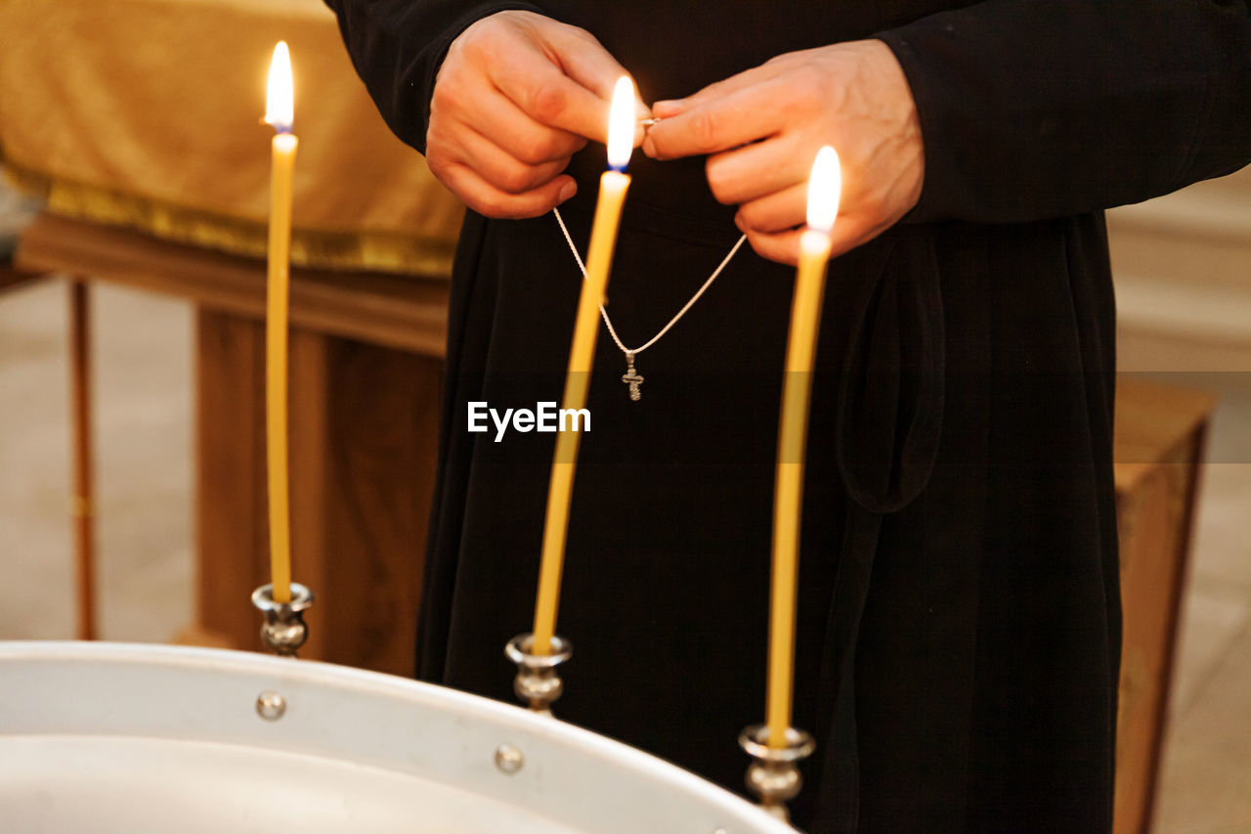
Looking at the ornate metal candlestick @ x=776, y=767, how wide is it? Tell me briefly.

2.4 centimetres

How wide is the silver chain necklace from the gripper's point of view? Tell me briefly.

Around 9.3 centimetres, I'd say.

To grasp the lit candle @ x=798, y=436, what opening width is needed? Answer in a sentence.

I'd say 0.9 centimetres.

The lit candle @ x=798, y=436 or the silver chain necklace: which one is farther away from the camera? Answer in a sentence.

The silver chain necklace is farther.

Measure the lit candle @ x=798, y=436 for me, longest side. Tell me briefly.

About 21.3 centimetres, I think.

